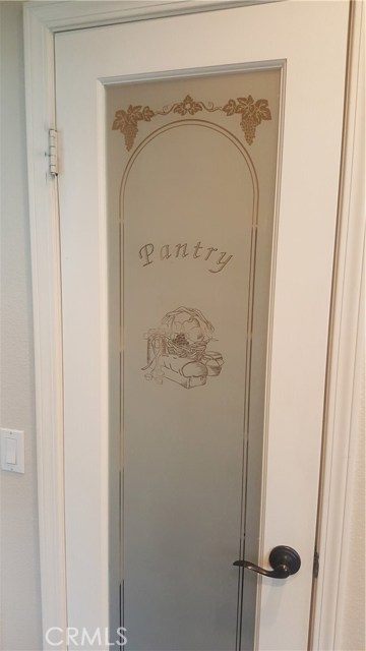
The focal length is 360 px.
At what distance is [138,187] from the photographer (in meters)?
0.85

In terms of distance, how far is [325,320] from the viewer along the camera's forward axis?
2.46 feet

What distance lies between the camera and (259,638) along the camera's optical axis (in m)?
0.84

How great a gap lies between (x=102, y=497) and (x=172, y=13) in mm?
1133

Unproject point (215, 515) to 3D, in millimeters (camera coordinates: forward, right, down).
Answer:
(867, 78, 460)

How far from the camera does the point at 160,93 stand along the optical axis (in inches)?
32.1

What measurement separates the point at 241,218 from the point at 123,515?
0.80 metres

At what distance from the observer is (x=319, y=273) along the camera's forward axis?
29.3 inches

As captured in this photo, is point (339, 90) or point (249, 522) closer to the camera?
point (339, 90)

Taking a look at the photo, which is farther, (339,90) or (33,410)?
(33,410)

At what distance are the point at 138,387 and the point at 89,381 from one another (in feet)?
0.41

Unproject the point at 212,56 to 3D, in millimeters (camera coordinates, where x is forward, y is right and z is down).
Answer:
(751, 63, -564)

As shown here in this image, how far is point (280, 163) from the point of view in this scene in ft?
2.45

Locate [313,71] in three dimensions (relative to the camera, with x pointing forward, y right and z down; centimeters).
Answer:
(71, 26, -50)

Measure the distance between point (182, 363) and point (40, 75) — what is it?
76cm

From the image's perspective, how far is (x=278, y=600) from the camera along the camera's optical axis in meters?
0.82

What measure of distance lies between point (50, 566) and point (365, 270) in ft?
3.49

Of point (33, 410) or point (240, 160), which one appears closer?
point (240, 160)

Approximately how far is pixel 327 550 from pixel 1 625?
0.97 meters

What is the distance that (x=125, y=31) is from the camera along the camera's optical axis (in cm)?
79

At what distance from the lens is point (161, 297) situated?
865mm
